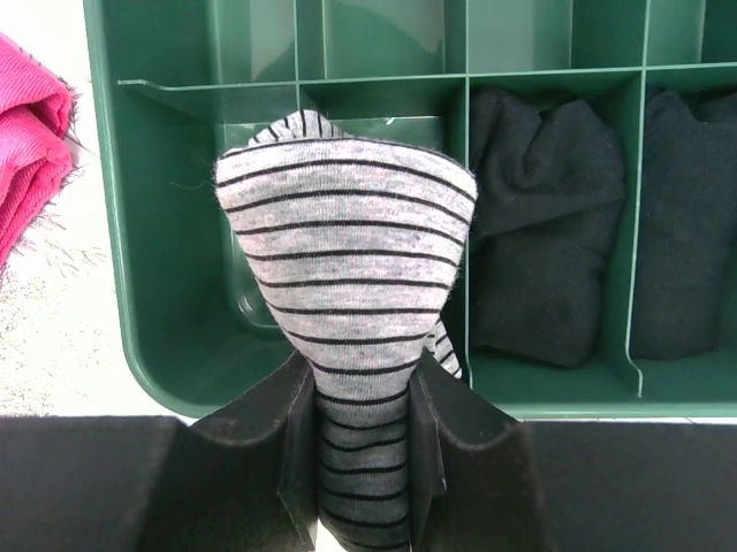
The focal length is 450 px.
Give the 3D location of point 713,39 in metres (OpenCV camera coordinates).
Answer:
(0.155, -0.108, 0.201)

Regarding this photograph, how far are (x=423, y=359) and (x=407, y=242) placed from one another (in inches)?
1.32

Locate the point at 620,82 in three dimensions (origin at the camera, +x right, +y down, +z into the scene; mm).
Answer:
(89, -71, 159)

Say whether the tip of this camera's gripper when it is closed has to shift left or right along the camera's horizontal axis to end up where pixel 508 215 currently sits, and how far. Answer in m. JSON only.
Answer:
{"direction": "right", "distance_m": 0.052}

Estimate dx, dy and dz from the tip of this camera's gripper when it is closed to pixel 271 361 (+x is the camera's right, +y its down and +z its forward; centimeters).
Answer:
(-4.3, 1.8, 5.7)

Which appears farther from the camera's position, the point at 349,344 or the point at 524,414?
the point at 524,414

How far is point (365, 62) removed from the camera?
0.219m

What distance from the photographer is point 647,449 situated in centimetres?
3.2

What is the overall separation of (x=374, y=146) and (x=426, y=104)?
118 mm

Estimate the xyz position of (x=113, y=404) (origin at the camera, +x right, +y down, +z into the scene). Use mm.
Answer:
(-146, 70, 256)

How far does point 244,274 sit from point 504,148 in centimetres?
14.5

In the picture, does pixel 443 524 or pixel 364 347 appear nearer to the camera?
pixel 443 524

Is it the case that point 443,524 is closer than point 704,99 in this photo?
Yes

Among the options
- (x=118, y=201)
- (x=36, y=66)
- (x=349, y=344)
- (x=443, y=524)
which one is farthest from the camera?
(x=36, y=66)

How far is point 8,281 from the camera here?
247 millimetres

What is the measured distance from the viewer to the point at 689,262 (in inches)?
6.90

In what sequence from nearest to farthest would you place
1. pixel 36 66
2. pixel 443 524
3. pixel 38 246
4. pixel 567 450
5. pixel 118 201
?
1. pixel 567 450
2. pixel 443 524
3. pixel 118 201
4. pixel 36 66
5. pixel 38 246

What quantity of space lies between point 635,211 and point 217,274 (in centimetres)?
18.4

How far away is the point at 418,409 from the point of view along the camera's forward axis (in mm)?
84

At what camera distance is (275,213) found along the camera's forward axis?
0.089 metres

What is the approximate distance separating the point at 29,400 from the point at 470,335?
0.253m

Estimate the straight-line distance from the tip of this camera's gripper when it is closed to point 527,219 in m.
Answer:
0.074

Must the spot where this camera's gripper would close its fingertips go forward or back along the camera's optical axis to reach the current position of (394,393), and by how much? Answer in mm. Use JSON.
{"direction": "back", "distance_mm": 51}

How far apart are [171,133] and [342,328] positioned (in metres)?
0.139

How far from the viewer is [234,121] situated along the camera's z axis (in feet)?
0.720

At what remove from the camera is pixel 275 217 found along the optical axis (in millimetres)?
89

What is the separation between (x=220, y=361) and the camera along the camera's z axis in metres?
0.198
